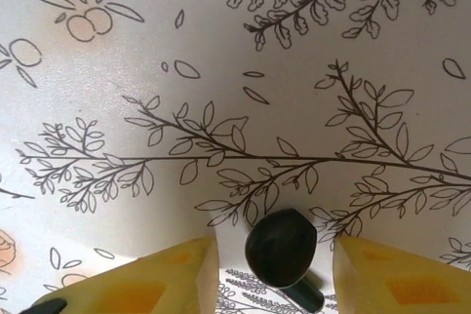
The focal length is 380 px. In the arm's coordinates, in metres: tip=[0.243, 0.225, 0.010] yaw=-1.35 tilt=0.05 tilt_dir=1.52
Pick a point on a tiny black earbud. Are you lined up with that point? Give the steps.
Tiny black earbud: at (280, 250)
Where the gripper would land: (275, 254)
Gap right in the image ~ 0.002 m
Gap up in the image ~ 0.012 m
Image right, in the arm's axes = (cos(yaw), sin(yaw)) = (cos(-1.35), sin(-1.35)) = (0.219, -0.976)
Image up, in the arm's axes = (-sin(yaw), cos(yaw)) = (0.976, 0.219)
Move = gap right * image right + gap up * image up = 0.002 * (0.219, -0.976) + 0.012 * (0.976, 0.219) = (0.012, 0.001) m
New position = tip + move = (0.243, 0.225) + (0.012, 0.001) = (0.255, 0.226) m
Distance to move = sqrt(0.012**2 + 0.001**2) = 0.012 m
Lined up (within 0.02 m)? 0.012 < 0.02, so yes
